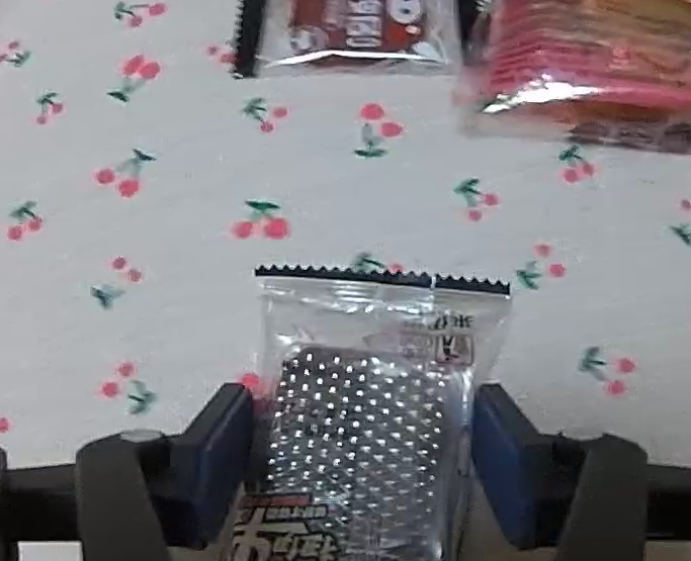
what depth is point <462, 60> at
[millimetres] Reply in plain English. Measured from the camera, point <462, 60> is 210 mm away.
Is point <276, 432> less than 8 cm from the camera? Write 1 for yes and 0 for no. 0
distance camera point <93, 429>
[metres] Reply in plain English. Seen from the camera, point <93, 429> lies at a depth of 0.169 m.
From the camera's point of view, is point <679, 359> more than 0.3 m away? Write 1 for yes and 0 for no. 0
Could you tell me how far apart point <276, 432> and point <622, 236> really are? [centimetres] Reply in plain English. The actual distance between point <276, 432> and point <622, 236> is close to 10.3 cm.
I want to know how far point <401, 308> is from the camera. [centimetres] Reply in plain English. Looking through the camera, point <401, 308> is about 15.7 cm away.
